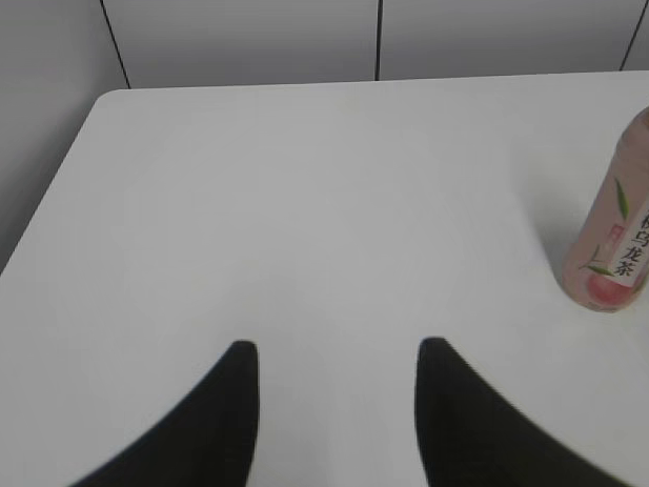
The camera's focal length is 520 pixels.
In camera coordinates, the spot at pixel (x=551, y=327) has a depth of 17in.
The image puts the spot at pixel (x=457, y=186) at a depth of 22in.
Taking depth into account, the spot at pixel (x=457, y=186) and the spot at pixel (x=128, y=167) are 15in apart.
In the depth comparison of the spot at pixel (x=9, y=443) and the spot at pixel (x=558, y=217), the closer one is the spot at pixel (x=9, y=443).
